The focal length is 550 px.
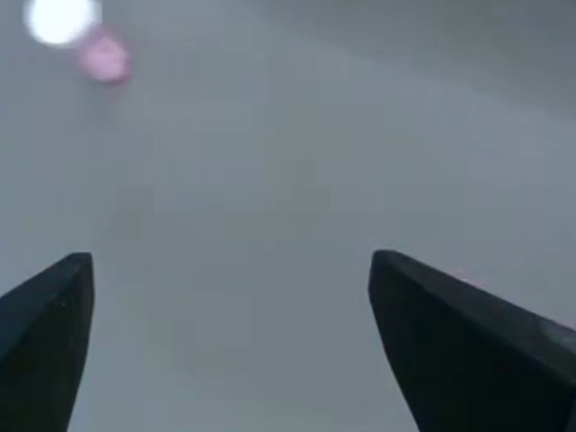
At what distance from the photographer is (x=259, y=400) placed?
260 mm

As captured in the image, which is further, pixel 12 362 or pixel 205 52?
pixel 205 52

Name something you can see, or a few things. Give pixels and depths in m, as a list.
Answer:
- pink bottle (76, 27): 0.211 m

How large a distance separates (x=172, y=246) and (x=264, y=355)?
0.068m

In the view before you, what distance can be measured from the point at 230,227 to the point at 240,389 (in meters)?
0.076

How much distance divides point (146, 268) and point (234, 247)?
4.5 centimetres

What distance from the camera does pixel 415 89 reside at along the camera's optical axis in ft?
0.881

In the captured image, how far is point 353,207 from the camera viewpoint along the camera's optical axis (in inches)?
10.44

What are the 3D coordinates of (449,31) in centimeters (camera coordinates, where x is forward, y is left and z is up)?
(27.0, -7.5, 8.8)

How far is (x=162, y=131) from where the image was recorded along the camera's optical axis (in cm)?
27.1

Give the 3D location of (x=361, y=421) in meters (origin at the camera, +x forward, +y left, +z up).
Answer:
(0.259, -0.032, -0.092)

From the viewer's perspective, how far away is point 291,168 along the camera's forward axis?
26.8 centimetres

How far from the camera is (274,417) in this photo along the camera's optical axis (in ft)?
0.850

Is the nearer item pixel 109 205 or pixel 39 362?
pixel 39 362

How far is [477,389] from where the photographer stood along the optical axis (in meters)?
0.082

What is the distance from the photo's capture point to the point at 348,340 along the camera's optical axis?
0.855ft

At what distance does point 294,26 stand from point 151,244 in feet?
0.429

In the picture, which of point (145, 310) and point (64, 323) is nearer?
point (64, 323)
